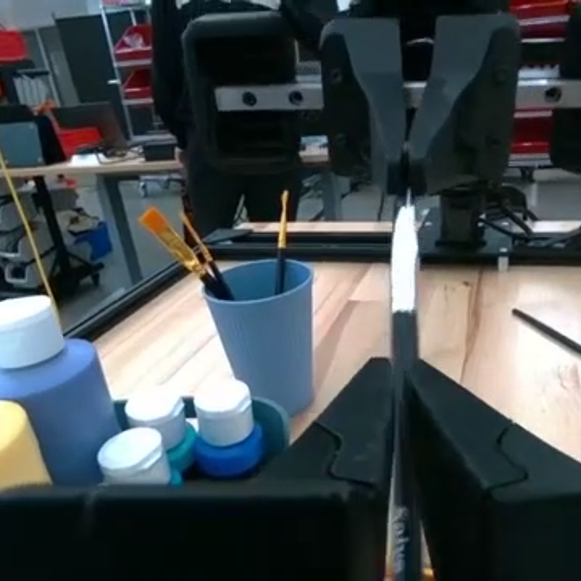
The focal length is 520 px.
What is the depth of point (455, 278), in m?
0.622
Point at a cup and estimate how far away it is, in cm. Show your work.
Location: (262, 321)
Opposite edges: (220, 338), (312, 338)
Span in pixels = 312 - 220 = 92 px
True span ≈ 6.7 cm
Distance = focal length · true span / span in pixels = 520 · 6.7 / 92 = 37.9 cm
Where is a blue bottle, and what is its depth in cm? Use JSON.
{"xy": [44, 373], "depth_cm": 21.9}
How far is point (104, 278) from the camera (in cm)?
321.5
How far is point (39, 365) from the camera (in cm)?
22.2
